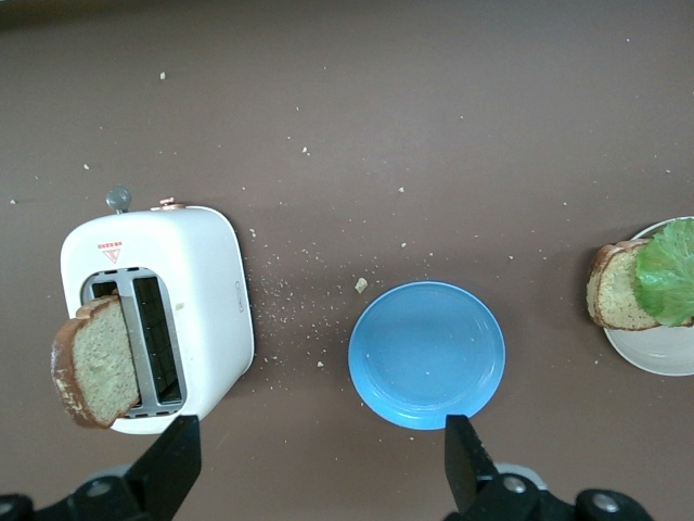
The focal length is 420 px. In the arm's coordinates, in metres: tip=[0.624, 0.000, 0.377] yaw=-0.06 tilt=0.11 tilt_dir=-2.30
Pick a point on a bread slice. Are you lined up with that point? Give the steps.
Bread slice: at (92, 368)
Spot straight below the gripper: (363, 261)
Gap right in the image ~ -0.224 m
Gap up in the image ~ -0.055 m
Image right, in the arm's axes = (cos(yaw), sin(yaw)) = (cos(-0.06), sin(-0.06)) = (0.998, -0.060)
Image up, in the arm's axes = (-sin(yaw), cos(yaw)) = (0.060, 0.998)
Move = gap right * image right + gap up * image up = -0.224 * (0.998, -0.060) + (-0.055) * (0.060, 0.998) = (-0.227, -0.041) m
Goal = tip + move = (0.624, 0.000) + (-0.227, -0.041) = (0.397, -0.041) m
Length of the move = sqrt((-0.227)**2 + (-0.041)**2) = 0.231 m
Lined up (within 0.02 m)? 0.231 >= 0.02, so no
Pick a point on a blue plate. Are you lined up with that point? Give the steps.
Blue plate: at (427, 353)
Spot straight below the gripper: (363, 261)
Gap right in the image ~ 0.082 m
Gap up in the image ~ -0.122 m
Image right, in the arm's axes = (cos(yaw), sin(yaw)) = (cos(-0.06), sin(-0.06)) = (0.998, -0.060)
Image up, in the arm's axes = (-sin(yaw), cos(yaw)) = (0.060, 0.998)
Move = gap right * image right + gap up * image up = 0.082 * (0.998, -0.060) + (-0.122) * (0.060, 0.998) = (0.075, -0.127) m
Goal = tip + move = (0.624, 0.000) + (0.075, -0.127) = (0.699, -0.127) m
Length of the move = sqrt(0.075**2 + (-0.127)**2) = 0.147 m
Lined up (within 0.02 m)? 0.147 >= 0.02, so no
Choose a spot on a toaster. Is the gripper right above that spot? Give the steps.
Toaster: at (169, 257)
Spot straight below the gripper: (363, 261)
Gap right in the image ~ -0.173 m
Gap up in the image ~ 0.033 m
Image right, in the arm's axes = (cos(yaw), sin(yaw)) = (cos(-0.06), sin(-0.06)) = (0.998, -0.060)
Image up, in the arm's axes = (-sin(yaw), cos(yaw)) = (0.060, 0.998)
Move = gap right * image right + gap up * image up = -0.173 * (0.998, -0.060) + 0.033 * (0.060, 0.998) = (-0.171, 0.043) m
Goal = tip + move = (0.624, 0.000) + (-0.171, 0.043) = (0.453, 0.043) m
Length of the move = sqrt((-0.171)**2 + 0.043**2) = 0.176 m
Lined up (within 0.02 m)? 0.176 >= 0.02, so no
